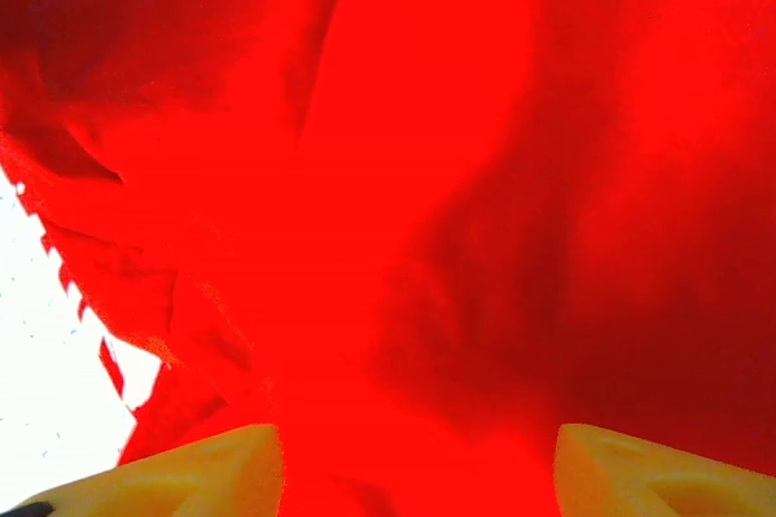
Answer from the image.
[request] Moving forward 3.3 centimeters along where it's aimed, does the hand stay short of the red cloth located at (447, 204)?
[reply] yes
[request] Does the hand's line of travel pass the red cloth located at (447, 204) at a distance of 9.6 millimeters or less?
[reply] no
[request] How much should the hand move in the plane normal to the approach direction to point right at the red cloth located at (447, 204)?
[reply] right: 0.9 centimeters, then up: 2.2 centimeters
